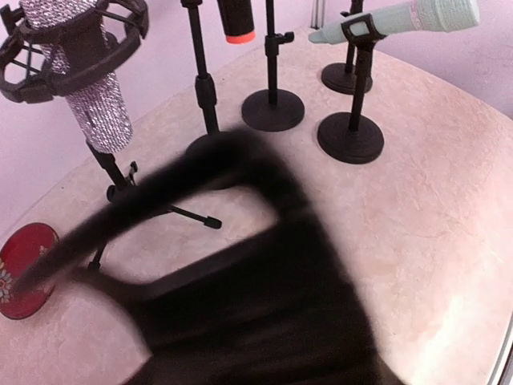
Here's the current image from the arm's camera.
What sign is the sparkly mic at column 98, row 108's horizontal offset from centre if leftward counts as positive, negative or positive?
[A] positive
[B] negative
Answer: A
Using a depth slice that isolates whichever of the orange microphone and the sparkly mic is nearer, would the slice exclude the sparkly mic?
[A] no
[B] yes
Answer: A
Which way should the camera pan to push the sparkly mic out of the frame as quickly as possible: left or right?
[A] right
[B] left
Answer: A
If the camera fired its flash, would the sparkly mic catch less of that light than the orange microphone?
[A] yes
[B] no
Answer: B
